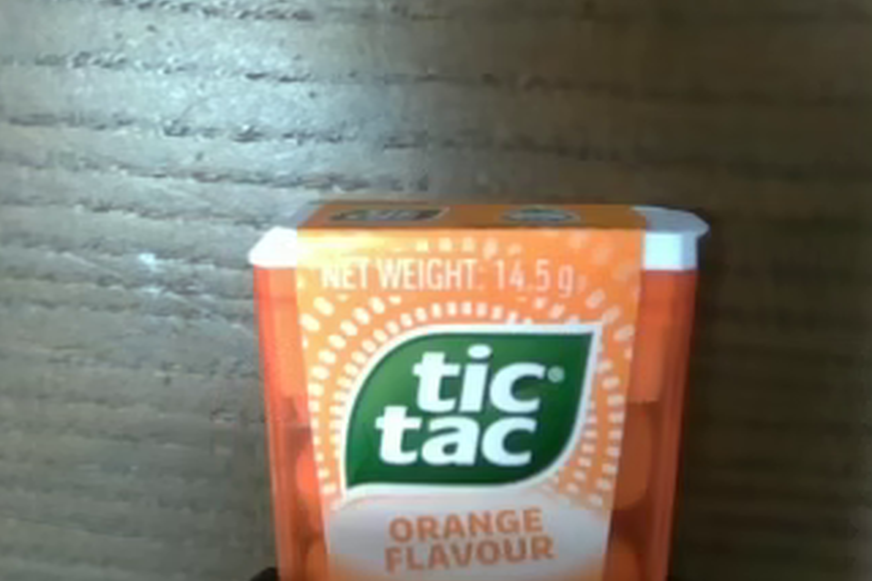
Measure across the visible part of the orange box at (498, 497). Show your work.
Physical size ≈ 3.5 cm
Opposite edges: (276, 497), (671, 497)
Apparent size = 671 − 276 = 395 px
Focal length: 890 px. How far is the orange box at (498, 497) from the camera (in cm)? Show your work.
Depth = focal length × physical size ÷ apparent size = 890 × 3.5 ÷ 395 = 7.9 cm
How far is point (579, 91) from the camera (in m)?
0.08
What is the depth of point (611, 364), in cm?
7.5
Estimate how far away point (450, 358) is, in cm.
7.4
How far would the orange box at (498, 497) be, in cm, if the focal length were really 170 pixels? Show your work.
Depth = focal length × physical size ÷ apparent size = 170 × 3.5 ÷ 395 = 1.5 cm
